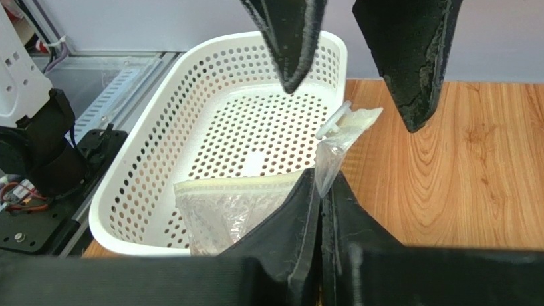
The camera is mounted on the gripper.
> What distance separates pixel (1, 76) from pixel (41, 128)? [cm] Leave out the unit.
8
> does pixel (41, 128) sit closer to the lens than pixel (76, 132) does
yes
> Range to pixel (283, 151)? [cm] Leave out the unit.
56
> Pixel (521, 210) or pixel (527, 284), which one's closer?
pixel (527, 284)
> Any idea how far pixel (76, 132) is from pixel (521, 210)? [cm] Leave out the unit.
62
> Can you tell how far pixel (1, 76) is from the camera? [cm] Leave out the unit.
45
> Can you estimate how far pixel (283, 151) is from pixel (527, 284)? [cm] Leave out the unit.
53
